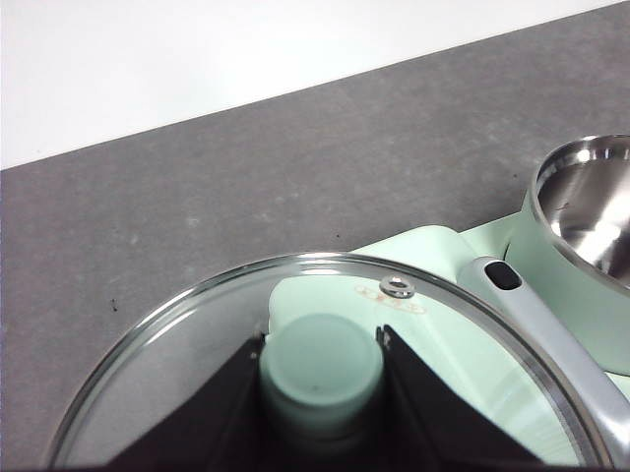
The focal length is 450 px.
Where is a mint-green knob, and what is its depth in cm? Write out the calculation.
Location: (322, 361)
Opposite edges: (321, 314), (321, 439)
Apparent size = 439 − 314 = 125 px
Actual size ≈ 2.9 cm
Distance = focal length × actual size ÷ apparent size = 450 × 2.9 ÷ 125 = 10.4 cm
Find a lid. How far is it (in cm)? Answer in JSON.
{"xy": [178, 346], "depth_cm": 16.0}
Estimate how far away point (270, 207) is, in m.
0.511
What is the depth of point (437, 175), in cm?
53.2
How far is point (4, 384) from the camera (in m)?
0.385
